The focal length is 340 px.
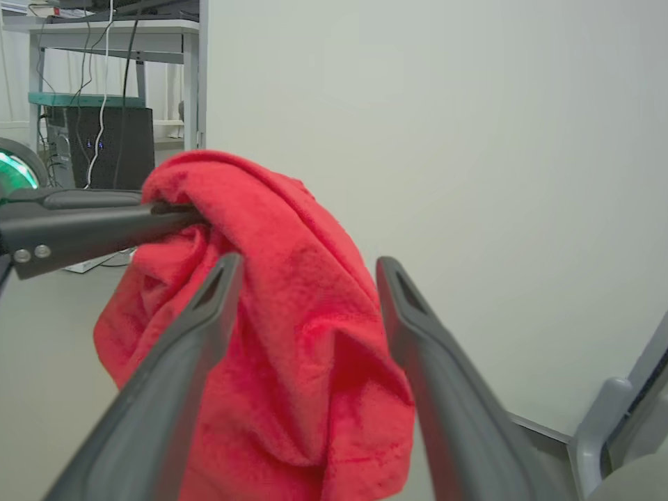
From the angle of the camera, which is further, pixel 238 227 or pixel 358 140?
pixel 358 140

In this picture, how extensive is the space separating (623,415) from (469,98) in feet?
2.082

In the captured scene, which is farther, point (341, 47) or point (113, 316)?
point (341, 47)

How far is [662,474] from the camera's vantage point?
1.168 ft

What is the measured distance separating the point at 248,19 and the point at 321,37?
0.176 m

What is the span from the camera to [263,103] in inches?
28.91

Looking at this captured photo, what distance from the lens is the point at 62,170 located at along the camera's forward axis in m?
1.385

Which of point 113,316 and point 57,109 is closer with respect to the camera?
point 113,316

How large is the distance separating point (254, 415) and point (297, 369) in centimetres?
2.4

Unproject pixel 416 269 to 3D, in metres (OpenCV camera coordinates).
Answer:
(0.165, 0.039, 0.705)

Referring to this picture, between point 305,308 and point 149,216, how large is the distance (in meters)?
0.069

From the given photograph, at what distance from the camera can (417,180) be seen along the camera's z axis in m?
0.653

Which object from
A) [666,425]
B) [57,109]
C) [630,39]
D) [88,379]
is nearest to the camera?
[630,39]

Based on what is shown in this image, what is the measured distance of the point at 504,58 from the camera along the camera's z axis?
0.537 metres

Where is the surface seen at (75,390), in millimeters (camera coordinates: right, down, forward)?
(-553, 300, 683)

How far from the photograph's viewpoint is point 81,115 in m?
1.441

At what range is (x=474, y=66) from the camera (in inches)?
21.95

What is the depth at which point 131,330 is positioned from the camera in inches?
5.22

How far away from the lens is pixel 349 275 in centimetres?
13.2

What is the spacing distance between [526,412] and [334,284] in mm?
761

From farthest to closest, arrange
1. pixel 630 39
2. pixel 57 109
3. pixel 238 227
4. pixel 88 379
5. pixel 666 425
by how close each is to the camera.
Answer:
1. pixel 57 109
2. pixel 88 379
3. pixel 666 425
4. pixel 630 39
5. pixel 238 227

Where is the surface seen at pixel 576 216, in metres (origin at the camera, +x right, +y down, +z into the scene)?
(0.389, -0.056, 0.566)

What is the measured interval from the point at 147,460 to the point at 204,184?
9.6 centimetres
